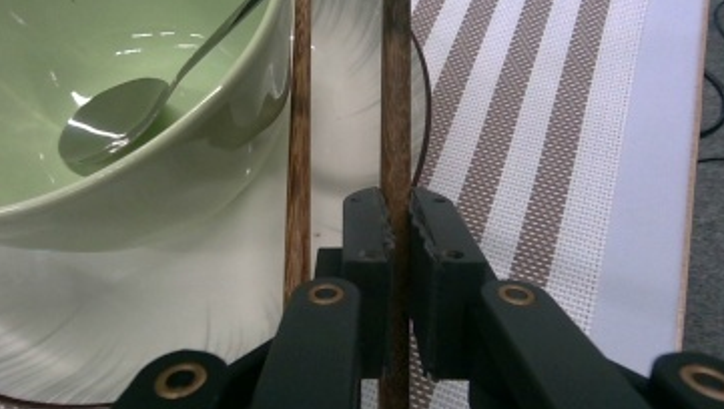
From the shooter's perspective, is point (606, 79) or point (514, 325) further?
point (606, 79)

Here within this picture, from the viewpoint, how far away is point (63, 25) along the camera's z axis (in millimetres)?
153

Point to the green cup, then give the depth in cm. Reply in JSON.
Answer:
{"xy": [13, 61], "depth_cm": 14.7}

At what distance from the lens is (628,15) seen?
0.605 feet

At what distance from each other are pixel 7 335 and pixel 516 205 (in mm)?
161

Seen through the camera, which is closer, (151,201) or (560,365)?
(560,365)

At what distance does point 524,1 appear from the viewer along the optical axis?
0.194 meters

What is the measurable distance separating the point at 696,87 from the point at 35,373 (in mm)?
238

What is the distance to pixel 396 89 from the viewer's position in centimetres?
9.0

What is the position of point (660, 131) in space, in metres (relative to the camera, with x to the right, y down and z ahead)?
(0.108, -0.027, 0.158)

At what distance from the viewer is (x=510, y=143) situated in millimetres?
161

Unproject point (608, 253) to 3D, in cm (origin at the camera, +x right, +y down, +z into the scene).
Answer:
(7.9, 1.6, 14.0)

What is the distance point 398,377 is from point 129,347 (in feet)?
0.284

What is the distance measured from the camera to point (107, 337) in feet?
0.420

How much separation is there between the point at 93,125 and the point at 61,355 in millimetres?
79

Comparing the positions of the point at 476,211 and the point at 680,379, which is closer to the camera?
the point at 680,379

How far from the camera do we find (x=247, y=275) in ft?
0.456

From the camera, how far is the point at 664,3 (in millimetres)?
186
